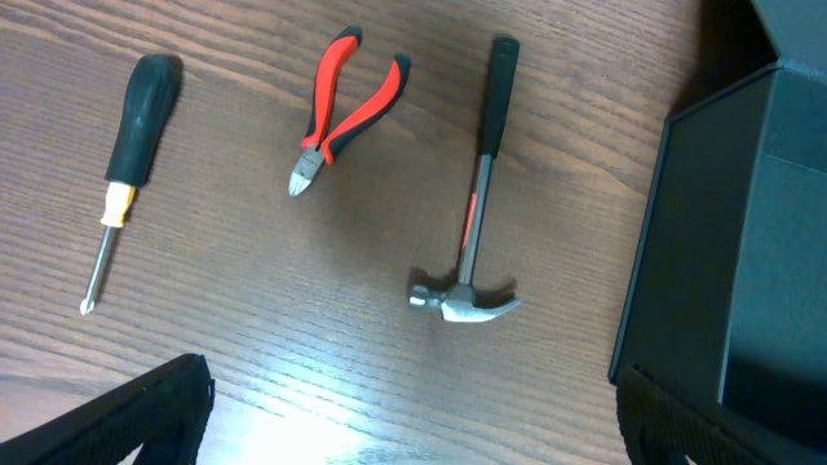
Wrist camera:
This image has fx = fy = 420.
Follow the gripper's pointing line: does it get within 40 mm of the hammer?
Nope.
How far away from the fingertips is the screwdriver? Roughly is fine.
233 mm.
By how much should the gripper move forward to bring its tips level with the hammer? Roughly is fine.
132 mm.
